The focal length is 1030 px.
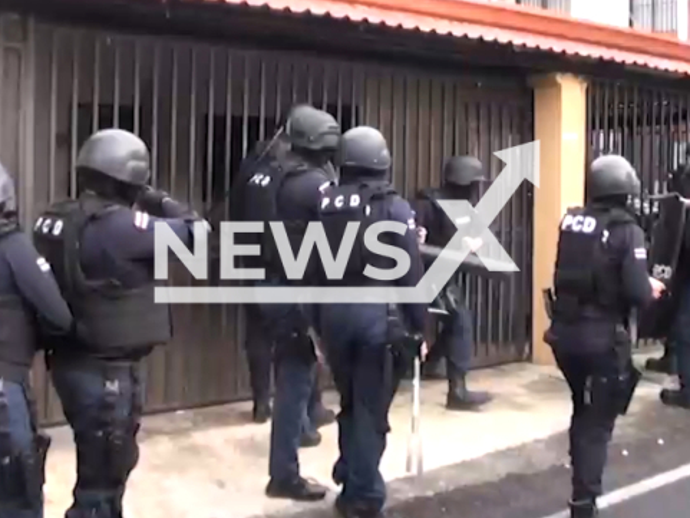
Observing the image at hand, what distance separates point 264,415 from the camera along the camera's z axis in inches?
264

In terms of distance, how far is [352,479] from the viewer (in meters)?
4.83

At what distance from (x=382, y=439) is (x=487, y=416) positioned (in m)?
2.53

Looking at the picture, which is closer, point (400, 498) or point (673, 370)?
point (400, 498)

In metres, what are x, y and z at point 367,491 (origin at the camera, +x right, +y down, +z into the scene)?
(0.11, 1.07, 4.77)

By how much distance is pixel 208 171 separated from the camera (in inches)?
271

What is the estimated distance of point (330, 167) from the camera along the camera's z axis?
556 cm

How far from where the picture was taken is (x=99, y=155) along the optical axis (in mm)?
3916

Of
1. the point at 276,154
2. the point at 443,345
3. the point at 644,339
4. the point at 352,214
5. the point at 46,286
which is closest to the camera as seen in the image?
the point at 46,286

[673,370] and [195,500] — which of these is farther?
[673,370]

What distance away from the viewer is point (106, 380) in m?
3.85

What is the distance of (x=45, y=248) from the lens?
3903 millimetres

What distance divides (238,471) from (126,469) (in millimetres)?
1807

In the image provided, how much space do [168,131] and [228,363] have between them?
1669 mm

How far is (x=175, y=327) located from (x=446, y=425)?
6.31 feet

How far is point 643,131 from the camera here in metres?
9.59

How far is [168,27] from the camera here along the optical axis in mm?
6501

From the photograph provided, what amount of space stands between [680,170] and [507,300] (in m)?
1.78

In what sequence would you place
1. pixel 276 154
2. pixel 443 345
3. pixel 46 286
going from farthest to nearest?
pixel 443 345 → pixel 276 154 → pixel 46 286

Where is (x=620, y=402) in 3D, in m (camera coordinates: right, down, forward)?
(1.29, 0.67, 4.81)

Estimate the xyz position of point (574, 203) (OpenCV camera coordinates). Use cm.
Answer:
(194, -47, 869)

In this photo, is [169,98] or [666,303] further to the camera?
[666,303]

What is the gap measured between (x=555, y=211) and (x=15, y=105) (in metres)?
4.58
